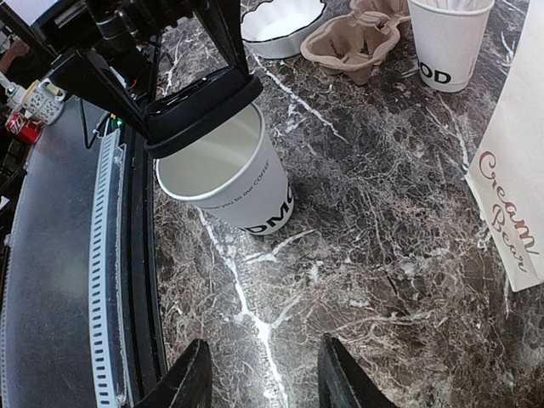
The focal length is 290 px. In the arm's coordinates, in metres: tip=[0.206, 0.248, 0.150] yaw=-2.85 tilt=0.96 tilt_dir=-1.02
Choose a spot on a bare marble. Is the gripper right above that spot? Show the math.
Bare marble: at (265, 374)
Going straight down, the gripper lands at: (326, 343)
Error right in the image ≈ -0.053 m
Error up in the image ≈ -0.026 m
Image right, in the arm's axes = (cos(yaw), sin(yaw)) = (cos(-2.85), sin(-2.85)) = (-0.958, -0.287)
Image up, in the arm's axes = (-sin(yaw), cos(yaw)) = (0.287, -0.958)
Move = error right * image right + error up * image up = -0.053 * (-0.958, -0.287) + (-0.026) * (0.287, -0.958) = (0.043, 0.040) m
Target = tip + move = (0.206, 0.248) + (0.043, 0.040) = (0.249, 0.288) m
Distance to move = sqrt(0.043^2 + 0.040^2) = 0.059 m
Lined up (within 0.02 m)? 0.059 >= 0.02, so no
